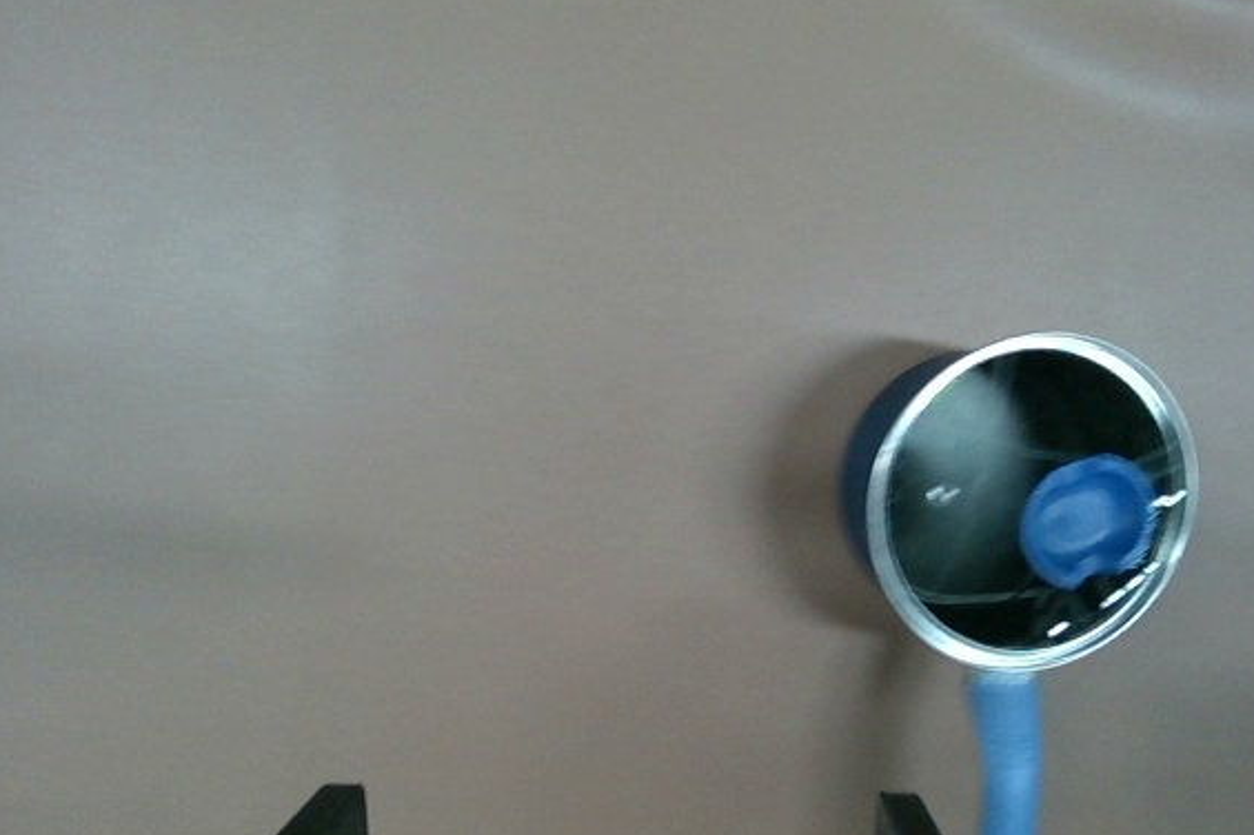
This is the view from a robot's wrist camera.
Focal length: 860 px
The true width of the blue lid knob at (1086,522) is 6.3 centimeters.
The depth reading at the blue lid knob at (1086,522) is 38.6 centimeters.
